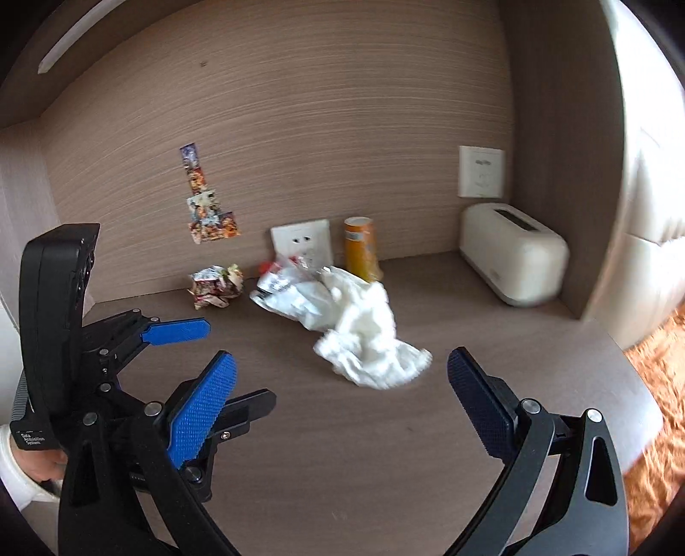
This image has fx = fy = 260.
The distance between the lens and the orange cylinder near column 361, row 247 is three hundred fifty-nine millimetres.
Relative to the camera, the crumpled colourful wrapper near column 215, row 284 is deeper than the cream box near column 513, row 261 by seventy millimetres.
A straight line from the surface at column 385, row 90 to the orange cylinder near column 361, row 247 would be two hundred thirty-two millimetres long.
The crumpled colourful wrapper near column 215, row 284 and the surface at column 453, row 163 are four hundred one millimetres apart.
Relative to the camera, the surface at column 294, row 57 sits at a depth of two hundred fifty-six millimetres.
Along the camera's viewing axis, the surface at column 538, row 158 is two hundred eighty-four millimetres out.
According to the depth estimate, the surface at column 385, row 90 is two hundred ninety-one millimetres from the camera.
